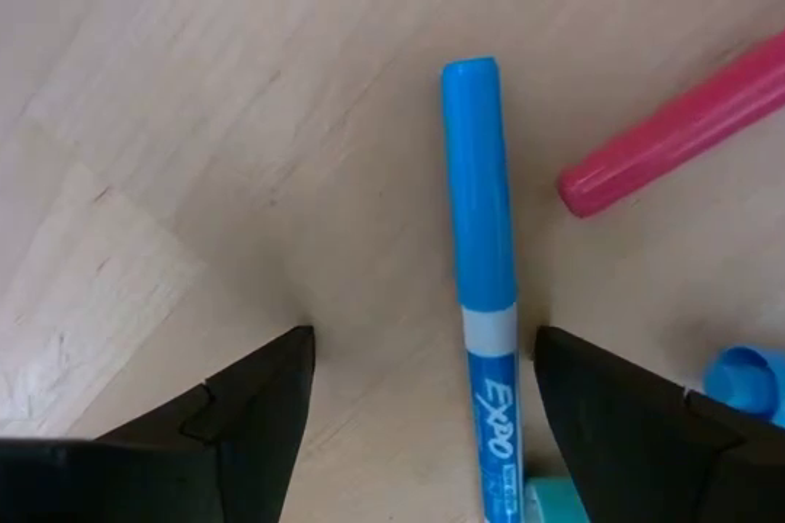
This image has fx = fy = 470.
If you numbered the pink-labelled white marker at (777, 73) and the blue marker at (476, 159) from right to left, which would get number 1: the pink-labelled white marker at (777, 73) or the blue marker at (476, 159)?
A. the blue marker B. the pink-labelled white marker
B
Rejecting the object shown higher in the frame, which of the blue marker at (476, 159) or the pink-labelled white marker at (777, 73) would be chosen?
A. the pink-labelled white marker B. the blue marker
B
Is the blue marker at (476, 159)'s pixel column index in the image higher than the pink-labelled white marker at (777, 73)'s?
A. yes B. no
B
